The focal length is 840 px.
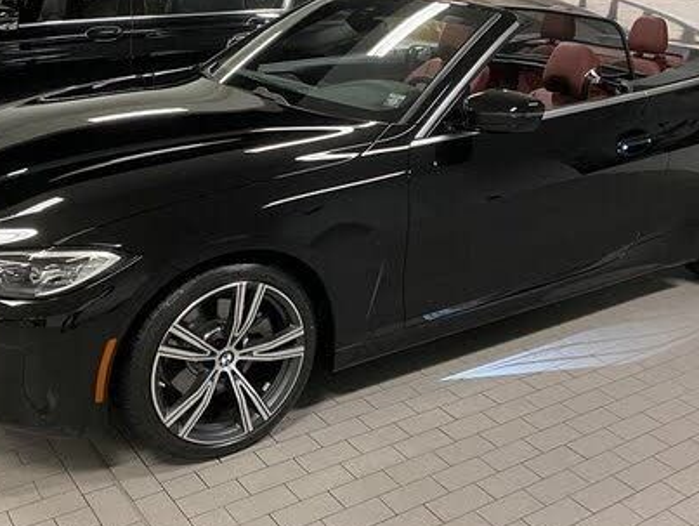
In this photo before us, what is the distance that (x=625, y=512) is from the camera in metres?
2.31

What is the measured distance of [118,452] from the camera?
248cm

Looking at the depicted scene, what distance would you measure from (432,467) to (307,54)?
1582 mm

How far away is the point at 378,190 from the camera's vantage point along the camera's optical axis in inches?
97.9

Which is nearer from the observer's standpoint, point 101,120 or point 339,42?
point 101,120

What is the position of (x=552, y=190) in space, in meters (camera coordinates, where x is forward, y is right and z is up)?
(2.88, 0.70, 0.25)

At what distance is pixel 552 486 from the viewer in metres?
2.41

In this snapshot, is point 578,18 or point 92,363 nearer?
point 92,363

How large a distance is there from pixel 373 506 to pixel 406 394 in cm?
60

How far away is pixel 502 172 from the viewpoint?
273 centimetres

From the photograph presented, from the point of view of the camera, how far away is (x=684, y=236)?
3.48m

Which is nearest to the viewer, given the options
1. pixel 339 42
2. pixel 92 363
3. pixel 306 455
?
pixel 92 363

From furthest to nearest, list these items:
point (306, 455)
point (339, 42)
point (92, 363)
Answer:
point (339, 42) → point (306, 455) → point (92, 363)

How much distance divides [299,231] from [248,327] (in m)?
0.30

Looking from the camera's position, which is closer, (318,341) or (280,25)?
(318,341)

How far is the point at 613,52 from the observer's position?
11.8 feet

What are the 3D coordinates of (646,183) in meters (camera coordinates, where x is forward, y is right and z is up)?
(3.19, 1.13, 0.31)

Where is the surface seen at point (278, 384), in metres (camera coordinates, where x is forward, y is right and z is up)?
(2.51, -0.21, -0.36)

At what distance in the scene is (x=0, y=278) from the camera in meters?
2.08

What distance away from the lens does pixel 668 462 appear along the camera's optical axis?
255 centimetres

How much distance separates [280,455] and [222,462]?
0.55ft

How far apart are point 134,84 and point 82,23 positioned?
6.28ft

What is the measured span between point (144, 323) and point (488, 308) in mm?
1229
